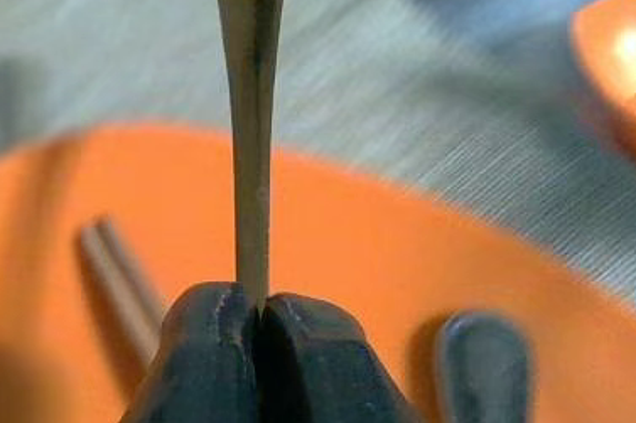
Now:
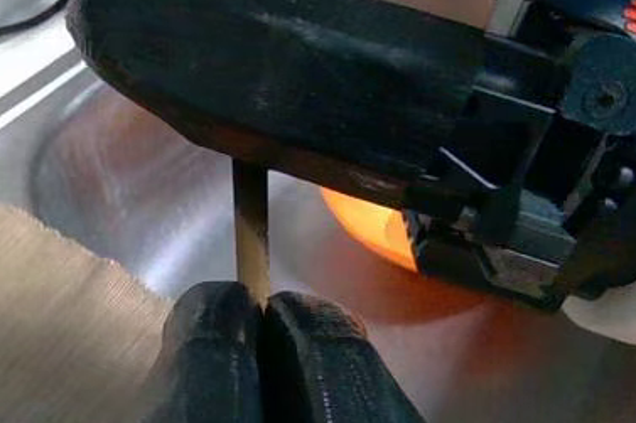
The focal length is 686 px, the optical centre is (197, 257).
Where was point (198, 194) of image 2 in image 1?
[418, 9]
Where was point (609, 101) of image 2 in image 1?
out of view
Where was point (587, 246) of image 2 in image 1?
out of view
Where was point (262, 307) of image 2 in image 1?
on the gripper
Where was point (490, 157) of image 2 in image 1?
out of view
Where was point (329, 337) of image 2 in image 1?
on the gripper
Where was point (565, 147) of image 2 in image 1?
out of view
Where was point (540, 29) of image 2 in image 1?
out of view
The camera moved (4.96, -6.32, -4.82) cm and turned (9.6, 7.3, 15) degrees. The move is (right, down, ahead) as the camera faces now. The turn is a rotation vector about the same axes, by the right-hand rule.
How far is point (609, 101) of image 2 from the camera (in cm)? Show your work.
In image 1: out of view, so can't triangulate
Estimated depth: about 10.3 cm
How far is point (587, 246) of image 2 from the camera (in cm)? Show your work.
In image 1: out of view, so can't triangulate
Estimated depth: about 11.4 cm
